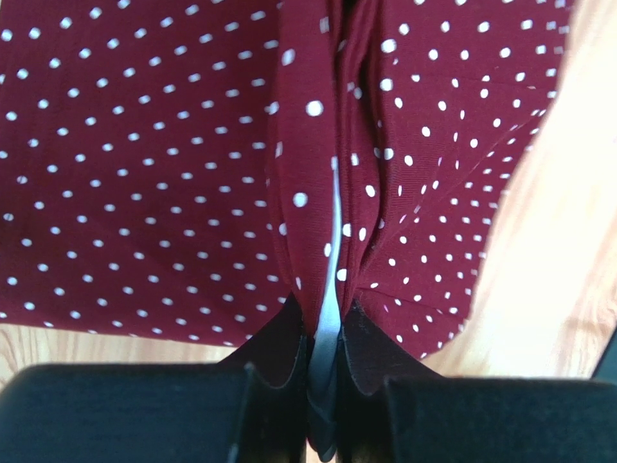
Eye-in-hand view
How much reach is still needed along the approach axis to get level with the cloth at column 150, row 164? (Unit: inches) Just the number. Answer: 2.6
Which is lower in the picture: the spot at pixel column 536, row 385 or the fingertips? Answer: the spot at pixel column 536, row 385
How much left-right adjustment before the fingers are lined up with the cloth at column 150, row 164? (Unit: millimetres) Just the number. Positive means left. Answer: 81
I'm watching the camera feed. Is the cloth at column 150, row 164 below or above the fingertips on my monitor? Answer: above
